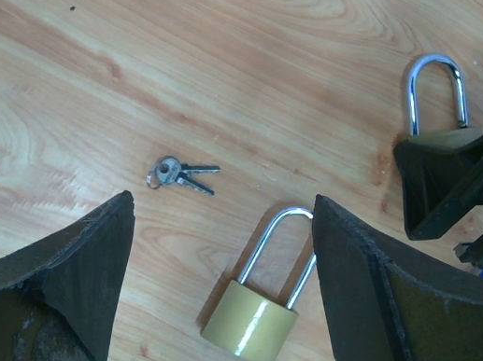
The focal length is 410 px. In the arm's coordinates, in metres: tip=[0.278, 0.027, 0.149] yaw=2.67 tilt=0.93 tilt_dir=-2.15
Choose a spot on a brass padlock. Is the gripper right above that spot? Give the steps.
Brass padlock: pixel (249, 325)
Spot straight below the gripper: (192, 186)
Offset right in the image ≈ 0.040 m
Offset up in the image ≈ -0.095 m
Image right, in the arm's axes = (cos(yaw), sin(yaw)) = (cos(2.67), sin(2.67)) = (-0.891, 0.454)
Image up, in the arm's axes = (-sin(yaw), cos(yaw)) = (-0.454, -0.891)
Move = offset right × image right + offset up × image up = 0.040 × (-0.891, 0.454) + (-0.095) × (-0.454, -0.891) = (0.007, 0.103) m
New position = tip + move = (0.278, 0.027) + (0.007, 0.103) = (0.285, 0.130) m
Distance to move = √(0.007² + 0.103²) = 0.103 m
Lined up (within 0.02 m)? 0.103 ≥ 0.02, so no
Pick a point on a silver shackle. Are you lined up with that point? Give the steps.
Silver shackle: pixel (429, 59)
Spot straight below the gripper: (192, 186)
Offset right in the image ≈ 0.182 m
Offset up in the image ≈ 0.101 m
Image right, in the arm's axes = (cos(yaw), sin(yaw)) = (cos(2.67), sin(2.67)) = (-0.891, 0.454)
Image up, in the arm's axes = (-sin(yaw), cos(yaw)) = (-0.454, -0.891)
Move = offset right × image right + offset up × image up = 0.182 × (-0.891, 0.454) + 0.101 × (-0.454, -0.891) = (-0.208, -0.007) m
New position = tip + move = (0.278, 0.027) + (-0.208, -0.007) = (0.070, 0.020) m
Distance to move = √((-0.208)² + (-0.007)²) = 0.208 m
Lined up (within 0.02 m)? 0.208 ≥ 0.02, so no
